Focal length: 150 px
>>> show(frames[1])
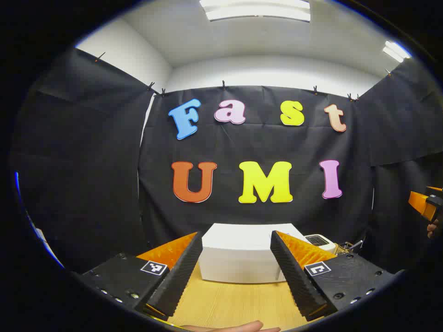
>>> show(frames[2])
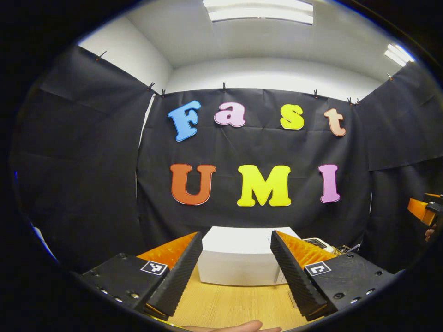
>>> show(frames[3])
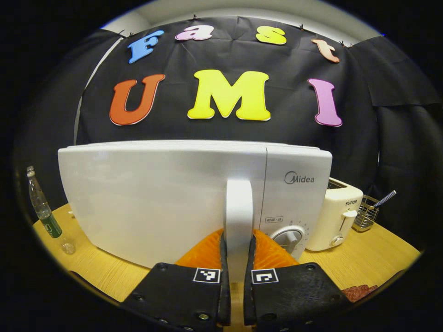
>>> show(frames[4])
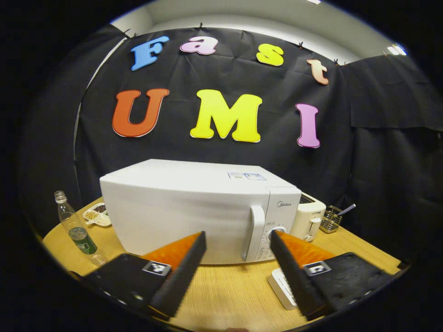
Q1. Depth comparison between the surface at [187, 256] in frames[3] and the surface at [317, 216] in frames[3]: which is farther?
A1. the surface at [317, 216] in frames[3]

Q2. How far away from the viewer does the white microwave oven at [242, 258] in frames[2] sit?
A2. 40.0 centimeters

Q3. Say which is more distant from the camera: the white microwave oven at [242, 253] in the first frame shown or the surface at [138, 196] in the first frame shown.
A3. the surface at [138, 196] in the first frame shown

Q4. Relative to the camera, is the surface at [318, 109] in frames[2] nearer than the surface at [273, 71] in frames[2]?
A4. yes

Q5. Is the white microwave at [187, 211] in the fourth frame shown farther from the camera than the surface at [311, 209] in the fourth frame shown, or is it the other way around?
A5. the surface at [311, 209] in the fourth frame shown

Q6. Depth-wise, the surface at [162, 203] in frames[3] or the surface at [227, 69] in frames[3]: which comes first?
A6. the surface at [162, 203] in frames[3]

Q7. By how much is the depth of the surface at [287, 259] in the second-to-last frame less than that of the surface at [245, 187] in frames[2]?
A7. 81.8 centimeters

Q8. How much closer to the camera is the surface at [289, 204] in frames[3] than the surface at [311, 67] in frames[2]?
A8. 103.1 centimeters

